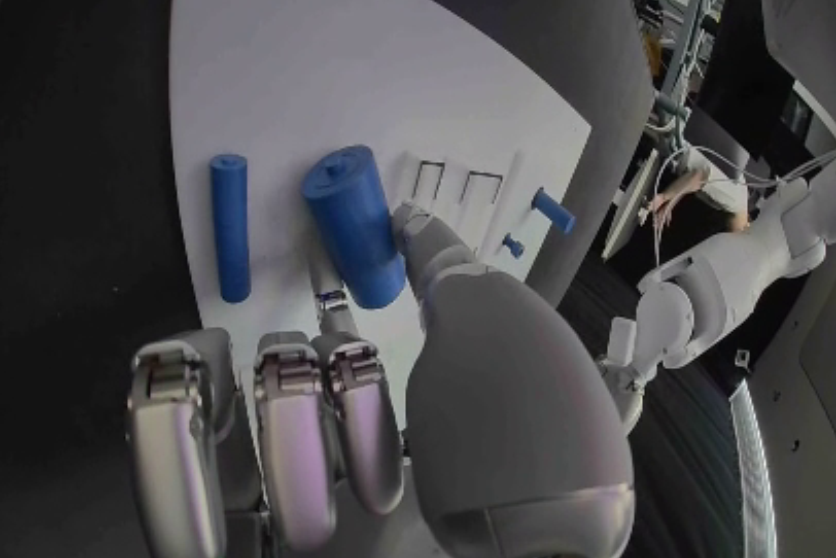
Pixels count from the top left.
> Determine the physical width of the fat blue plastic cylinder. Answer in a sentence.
I'd estimate 3.3cm.
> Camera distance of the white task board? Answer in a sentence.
It's 8.8cm away.
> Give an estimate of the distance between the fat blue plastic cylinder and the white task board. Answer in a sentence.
I get 6.4cm.
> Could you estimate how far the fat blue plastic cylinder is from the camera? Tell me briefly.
About 11.5cm from the camera.
